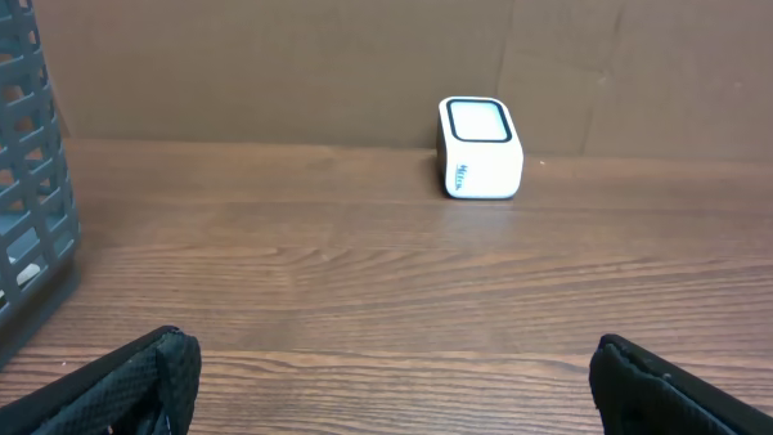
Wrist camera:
side shift to align with the grey basket near <17, 165> = 0.229 m left.
the scanner near <480, 148> lateral position vs fingertips = 0.098 m right.
end effector to the grey basket near <17, 165> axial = 0.166 m.
fingers to the scanner near <480, 148> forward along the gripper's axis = 0.381 m.
